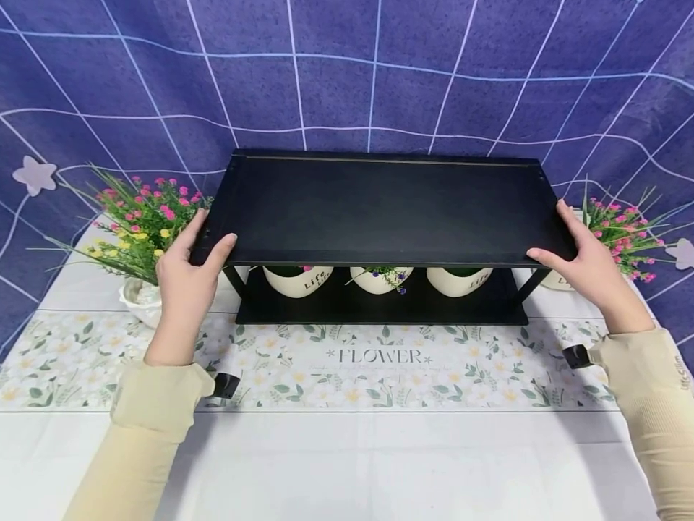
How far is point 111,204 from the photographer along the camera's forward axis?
0.514m

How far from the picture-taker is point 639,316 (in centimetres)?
32.6

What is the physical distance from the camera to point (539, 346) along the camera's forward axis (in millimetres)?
508

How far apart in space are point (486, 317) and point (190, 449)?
454 mm

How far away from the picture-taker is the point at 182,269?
0.375 metres

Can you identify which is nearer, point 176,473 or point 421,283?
point 176,473

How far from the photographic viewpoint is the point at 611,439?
421 millimetres

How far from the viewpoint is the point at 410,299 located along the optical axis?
0.590m

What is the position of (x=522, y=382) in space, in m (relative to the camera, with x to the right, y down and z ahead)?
(0.256, 0.198, 0.477)

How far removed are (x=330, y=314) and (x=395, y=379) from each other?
0.170 m

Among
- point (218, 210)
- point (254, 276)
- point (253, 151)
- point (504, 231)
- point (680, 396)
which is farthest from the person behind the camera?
point (254, 276)

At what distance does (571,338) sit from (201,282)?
54.0 cm

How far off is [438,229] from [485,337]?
233 millimetres

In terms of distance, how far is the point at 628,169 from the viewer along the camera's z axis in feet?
1.846

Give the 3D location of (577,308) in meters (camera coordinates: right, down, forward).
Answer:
(0.395, 0.091, 0.550)

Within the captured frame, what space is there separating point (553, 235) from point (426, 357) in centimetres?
26.2

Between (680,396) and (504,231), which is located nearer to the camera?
(680,396)

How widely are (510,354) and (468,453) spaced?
16.7cm

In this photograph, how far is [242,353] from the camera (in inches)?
20.82

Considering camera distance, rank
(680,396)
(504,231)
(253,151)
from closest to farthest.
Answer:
1. (680,396)
2. (504,231)
3. (253,151)

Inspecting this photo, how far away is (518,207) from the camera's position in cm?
43.8

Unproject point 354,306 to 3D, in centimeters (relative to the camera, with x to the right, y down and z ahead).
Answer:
(1.5, 8.9, 59.8)

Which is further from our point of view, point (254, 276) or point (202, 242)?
point (254, 276)
